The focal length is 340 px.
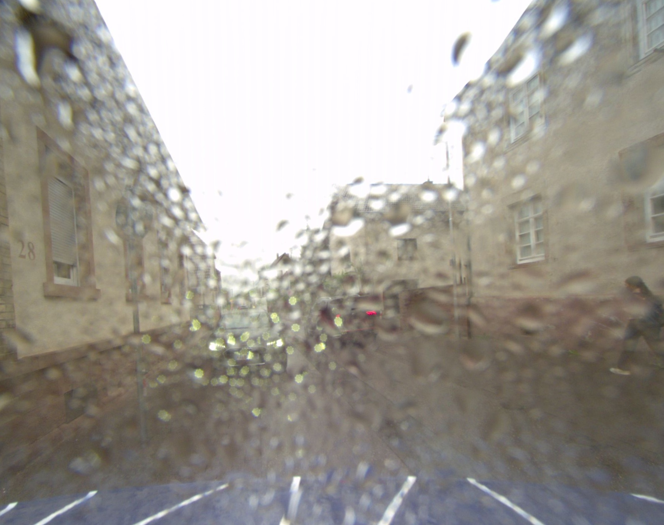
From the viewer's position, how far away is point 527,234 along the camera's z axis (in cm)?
901

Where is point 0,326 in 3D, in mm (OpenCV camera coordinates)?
(-3256, 618, 2973)

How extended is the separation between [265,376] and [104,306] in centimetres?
360

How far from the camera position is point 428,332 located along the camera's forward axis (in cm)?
1277

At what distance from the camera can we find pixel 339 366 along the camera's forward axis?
8.96 m

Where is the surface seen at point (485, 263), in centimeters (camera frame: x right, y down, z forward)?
(419, 10, 1003)

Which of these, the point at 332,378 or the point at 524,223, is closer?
the point at 332,378

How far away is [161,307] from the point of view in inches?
360

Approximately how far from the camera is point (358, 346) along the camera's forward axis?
31.8ft

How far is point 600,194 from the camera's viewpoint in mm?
6943

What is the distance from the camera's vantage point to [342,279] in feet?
78.6

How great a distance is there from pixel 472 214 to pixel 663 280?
519 cm

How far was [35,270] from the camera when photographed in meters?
3.67

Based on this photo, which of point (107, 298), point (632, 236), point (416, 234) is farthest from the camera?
point (416, 234)

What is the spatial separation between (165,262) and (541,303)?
10149 millimetres

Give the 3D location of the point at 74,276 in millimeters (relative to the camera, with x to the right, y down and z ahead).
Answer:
(-3892, 199, 4781)

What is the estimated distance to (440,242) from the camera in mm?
22622

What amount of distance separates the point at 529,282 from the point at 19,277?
31.0 feet

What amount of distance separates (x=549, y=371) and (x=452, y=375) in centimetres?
171

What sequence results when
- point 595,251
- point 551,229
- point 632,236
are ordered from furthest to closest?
point 551,229
point 595,251
point 632,236

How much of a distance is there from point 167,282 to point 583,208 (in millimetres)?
10462

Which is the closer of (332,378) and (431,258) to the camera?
(332,378)
